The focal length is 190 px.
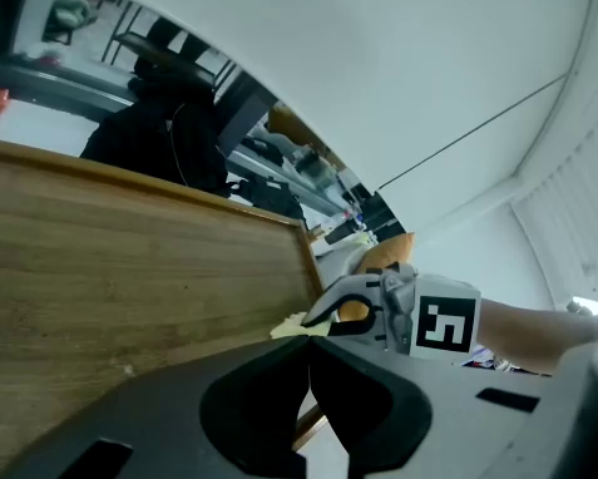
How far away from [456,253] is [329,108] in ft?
9.153

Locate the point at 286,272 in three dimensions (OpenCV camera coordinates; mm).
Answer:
(-18, 48, 271)

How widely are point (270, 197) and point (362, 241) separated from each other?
0.676 m

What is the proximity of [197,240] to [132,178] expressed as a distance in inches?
3.52

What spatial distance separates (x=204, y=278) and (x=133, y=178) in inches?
4.75

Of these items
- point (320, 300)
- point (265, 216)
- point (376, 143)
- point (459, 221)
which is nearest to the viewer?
point (320, 300)

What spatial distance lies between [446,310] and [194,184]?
0.617 metres

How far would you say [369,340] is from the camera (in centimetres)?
20.2

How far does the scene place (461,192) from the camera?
1.586m

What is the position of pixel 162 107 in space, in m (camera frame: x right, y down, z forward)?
(-0.362, -0.352, 0.385)

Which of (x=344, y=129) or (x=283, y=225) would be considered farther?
(x=344, y=129)

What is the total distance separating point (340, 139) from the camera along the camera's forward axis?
66.1cm

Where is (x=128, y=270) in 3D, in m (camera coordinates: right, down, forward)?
(-0.142, 0.024, 0.127)

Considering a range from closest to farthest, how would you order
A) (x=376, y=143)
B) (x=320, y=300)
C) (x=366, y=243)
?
1. (x=320, y=300)
2. (x=376, y=143)
3. (x=366, y=243)

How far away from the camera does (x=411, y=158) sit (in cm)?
88.7

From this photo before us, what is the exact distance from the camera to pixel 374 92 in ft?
1.654

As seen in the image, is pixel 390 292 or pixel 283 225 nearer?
pixel 390 292

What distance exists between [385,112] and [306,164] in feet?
2.739

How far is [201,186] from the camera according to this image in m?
0.530

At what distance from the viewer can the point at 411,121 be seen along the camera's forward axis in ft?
2.127

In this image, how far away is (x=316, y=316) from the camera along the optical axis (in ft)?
0.738

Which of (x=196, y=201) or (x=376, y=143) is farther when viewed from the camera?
(x=376, y=143)

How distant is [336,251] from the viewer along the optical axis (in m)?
1.102
